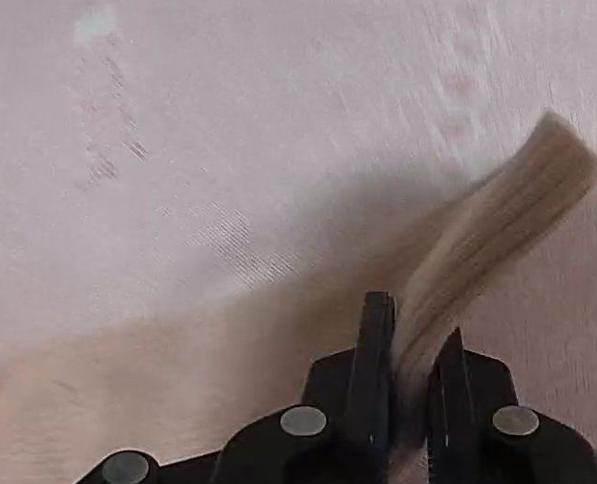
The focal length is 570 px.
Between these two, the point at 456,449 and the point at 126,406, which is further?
the point at 126,406

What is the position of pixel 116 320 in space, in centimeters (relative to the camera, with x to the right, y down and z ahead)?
(-6.4, 2.8, 19.1)

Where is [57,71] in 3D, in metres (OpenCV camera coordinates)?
(-0.143, -0.091, 0.300)

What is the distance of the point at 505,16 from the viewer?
23.0cm

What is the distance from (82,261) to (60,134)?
0.085m

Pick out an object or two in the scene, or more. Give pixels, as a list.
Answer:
- cuff [510,221]

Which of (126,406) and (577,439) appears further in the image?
(126,406)

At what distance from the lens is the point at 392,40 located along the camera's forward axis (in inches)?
9.39

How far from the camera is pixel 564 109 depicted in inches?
7.52

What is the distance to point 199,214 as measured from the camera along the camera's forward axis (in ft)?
0.684

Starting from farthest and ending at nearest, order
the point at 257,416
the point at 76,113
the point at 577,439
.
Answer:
the point at 76,113 > the point at 257,416 > the point at 577,439

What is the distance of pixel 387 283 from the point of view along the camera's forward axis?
0.171m

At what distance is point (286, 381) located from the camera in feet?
0.532

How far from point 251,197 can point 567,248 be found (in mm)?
110

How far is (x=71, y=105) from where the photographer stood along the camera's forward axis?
0.904ft

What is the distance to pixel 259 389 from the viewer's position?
6.39 inches

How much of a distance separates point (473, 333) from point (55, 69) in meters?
0.272

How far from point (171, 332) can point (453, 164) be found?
0.363 feet
